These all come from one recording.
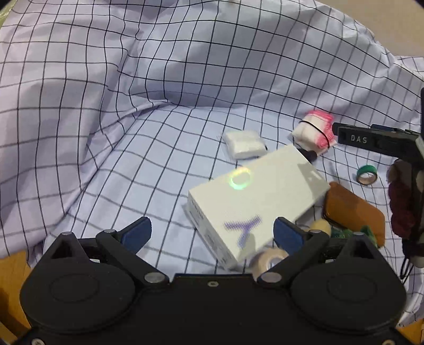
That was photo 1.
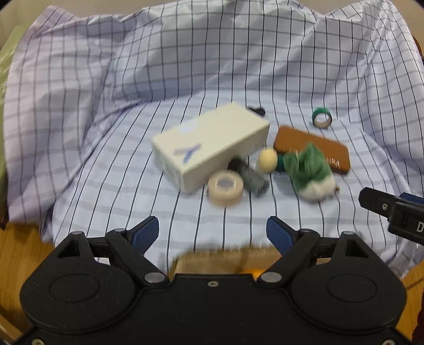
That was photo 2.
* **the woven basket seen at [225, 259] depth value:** 233 millimeters.
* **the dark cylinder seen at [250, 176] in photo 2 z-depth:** 304 millimeters.
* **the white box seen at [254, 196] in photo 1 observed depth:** 249 millimeters.
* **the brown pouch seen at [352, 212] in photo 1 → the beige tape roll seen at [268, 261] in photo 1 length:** 205 millimeters.
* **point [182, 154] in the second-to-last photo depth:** 336 millimeters.
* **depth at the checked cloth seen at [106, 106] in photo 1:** 269 millimeters.
